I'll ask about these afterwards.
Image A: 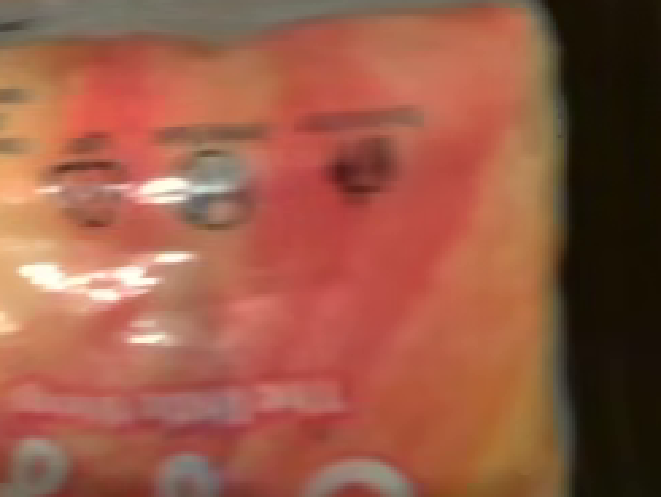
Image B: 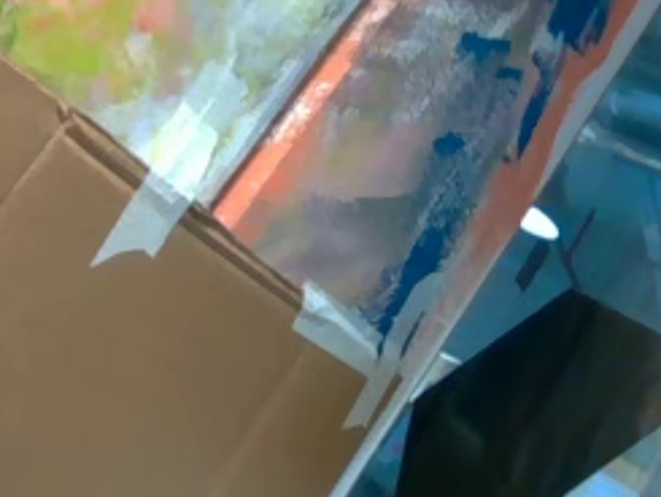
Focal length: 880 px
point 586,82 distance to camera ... 105.2 centimeters
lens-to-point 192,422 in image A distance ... 6.3 centimeters
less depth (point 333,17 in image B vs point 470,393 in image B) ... point 333,17 in image B
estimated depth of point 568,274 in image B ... 104.6 centimeters
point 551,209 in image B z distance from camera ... 108.1 centimeters
